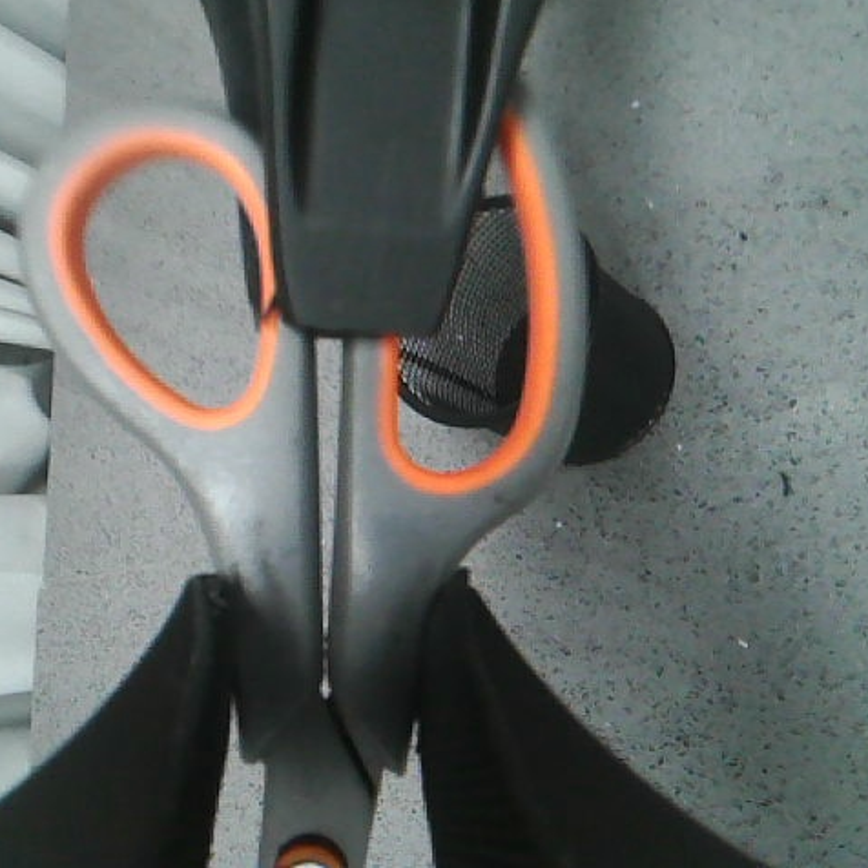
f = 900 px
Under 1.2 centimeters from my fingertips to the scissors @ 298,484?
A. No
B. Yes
A
